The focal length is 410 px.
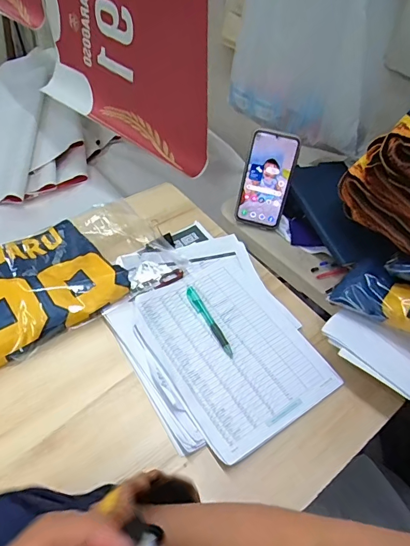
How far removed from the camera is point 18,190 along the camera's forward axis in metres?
1.875

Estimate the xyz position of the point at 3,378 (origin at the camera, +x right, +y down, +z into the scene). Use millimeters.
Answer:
(-268, 140, 544)

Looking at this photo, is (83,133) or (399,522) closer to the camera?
(399,522)

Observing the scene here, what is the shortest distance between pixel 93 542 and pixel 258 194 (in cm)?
61.5

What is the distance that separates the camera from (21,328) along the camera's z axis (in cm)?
57.1

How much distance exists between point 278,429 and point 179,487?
180 mm

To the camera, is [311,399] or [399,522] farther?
[399,522]

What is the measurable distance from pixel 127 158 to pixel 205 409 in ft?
5.199

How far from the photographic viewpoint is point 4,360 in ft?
1.820

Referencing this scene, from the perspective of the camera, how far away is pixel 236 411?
1.818 ft

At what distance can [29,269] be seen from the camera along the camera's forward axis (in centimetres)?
63.4

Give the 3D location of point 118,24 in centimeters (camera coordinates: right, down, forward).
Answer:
(-28.8, -82.9, 136.1)

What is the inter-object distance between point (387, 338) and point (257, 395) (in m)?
0.203

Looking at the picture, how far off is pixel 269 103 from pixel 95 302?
0.501 meters

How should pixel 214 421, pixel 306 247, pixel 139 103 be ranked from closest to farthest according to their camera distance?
1. pixel 214 421
2. pixel 306 247
3. pixel 139 103

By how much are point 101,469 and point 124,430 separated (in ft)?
0.173

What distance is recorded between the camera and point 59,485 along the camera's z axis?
469mm

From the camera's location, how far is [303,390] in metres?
0.585

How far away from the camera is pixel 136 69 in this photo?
1375 mm

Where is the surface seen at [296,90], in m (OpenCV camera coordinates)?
(0.167, -0.332, 0.745)

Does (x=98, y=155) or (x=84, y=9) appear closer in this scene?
(x=84, y=9)

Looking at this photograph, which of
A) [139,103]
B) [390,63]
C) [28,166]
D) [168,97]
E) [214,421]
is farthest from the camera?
[28,166]

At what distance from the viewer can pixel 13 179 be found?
1.892m
